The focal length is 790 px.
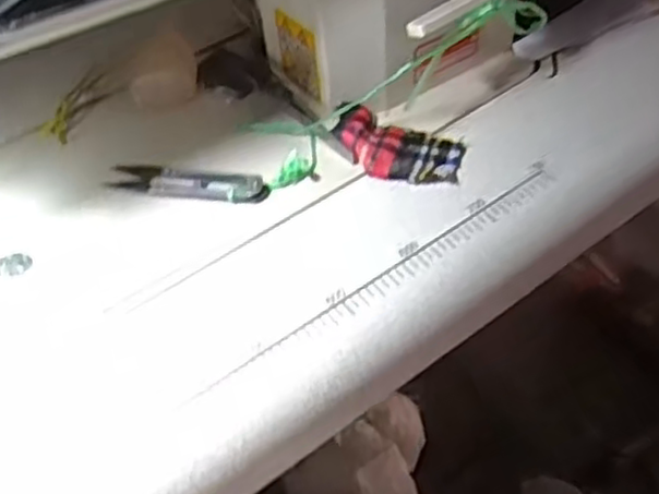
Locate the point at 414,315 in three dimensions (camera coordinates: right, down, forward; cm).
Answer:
(4.3, 3.5, 40.2)

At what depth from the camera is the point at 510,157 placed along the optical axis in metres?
0.467

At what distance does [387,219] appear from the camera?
1.438 ft

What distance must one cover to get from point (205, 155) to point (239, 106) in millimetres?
48

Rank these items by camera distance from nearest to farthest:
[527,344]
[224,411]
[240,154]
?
[224,411] → [240,154] → [527,344]

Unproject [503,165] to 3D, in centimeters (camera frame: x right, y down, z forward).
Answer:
(10.3, -4.8, 46.1)

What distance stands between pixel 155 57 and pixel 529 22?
24.0 cm

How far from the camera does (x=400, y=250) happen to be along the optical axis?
16.71 inches

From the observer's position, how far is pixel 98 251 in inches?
17.57

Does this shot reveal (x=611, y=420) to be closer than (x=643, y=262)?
No

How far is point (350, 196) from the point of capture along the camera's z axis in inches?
17.77

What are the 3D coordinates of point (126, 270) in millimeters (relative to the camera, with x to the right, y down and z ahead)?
(-112, 13, 438)

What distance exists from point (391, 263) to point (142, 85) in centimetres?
21.1

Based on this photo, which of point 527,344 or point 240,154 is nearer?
point 240,154

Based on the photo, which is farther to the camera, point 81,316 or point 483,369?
point 483,369

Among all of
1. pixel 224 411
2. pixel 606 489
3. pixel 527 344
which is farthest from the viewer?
pixel 527 344

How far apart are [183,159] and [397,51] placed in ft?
0.476

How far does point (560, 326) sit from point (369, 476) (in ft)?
2.033

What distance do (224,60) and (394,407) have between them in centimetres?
26.7

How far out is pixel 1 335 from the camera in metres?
0.409

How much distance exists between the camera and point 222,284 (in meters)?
0.427

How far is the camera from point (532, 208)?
0.441 meters

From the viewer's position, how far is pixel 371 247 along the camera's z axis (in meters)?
0.427
